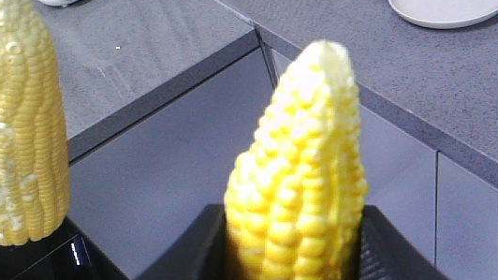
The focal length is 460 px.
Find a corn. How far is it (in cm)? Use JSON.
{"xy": [303, 194], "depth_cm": 9.9}
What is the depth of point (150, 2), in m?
1.03
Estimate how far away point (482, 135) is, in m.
0.58
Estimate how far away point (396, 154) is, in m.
0.71
